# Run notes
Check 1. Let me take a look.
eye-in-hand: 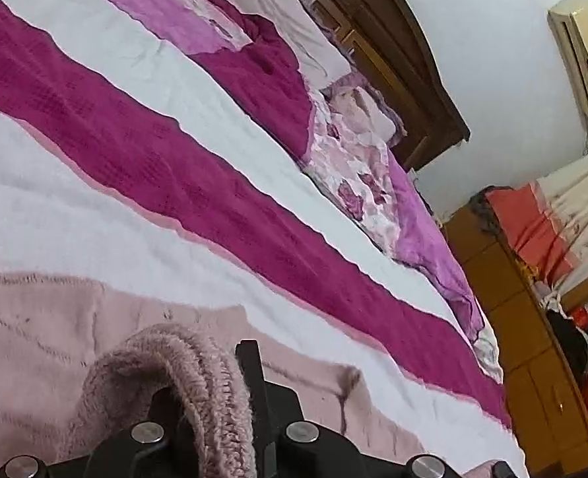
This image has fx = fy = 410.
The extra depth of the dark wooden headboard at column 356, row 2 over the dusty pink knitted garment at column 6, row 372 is 145.8 centimetres.
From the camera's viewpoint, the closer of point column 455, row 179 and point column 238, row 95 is point column 238, row 95.
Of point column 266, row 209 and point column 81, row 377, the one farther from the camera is point column 266, row 209.
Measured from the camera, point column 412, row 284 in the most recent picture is 79.2 centimetres away.
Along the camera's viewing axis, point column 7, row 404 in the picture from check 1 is 13.1 centimetres out.
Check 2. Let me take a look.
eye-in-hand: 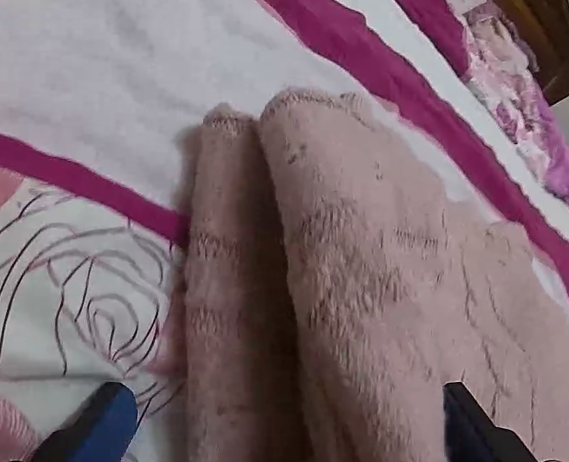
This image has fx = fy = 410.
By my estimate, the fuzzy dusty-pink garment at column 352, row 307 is 9.4 centimetres from the camera.
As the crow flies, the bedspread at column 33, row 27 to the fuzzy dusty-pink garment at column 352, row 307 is 14.4 centimetres.
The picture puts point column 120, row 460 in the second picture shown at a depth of 7.7 centimetres.
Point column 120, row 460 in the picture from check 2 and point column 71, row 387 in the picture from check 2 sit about 2.0 centimetres from each other.
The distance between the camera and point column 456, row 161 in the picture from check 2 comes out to 35.4 centimetres.
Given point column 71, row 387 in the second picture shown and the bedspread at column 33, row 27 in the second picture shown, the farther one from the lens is the bedspread at column 33, row 27 in the second picture shown.
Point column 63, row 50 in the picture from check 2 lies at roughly 12.2 centimetres from the camera.
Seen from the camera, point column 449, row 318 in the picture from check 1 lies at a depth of 81.8 centimetres.
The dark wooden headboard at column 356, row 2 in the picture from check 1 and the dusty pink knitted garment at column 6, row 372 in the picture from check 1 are 188.8 centimetres apart.
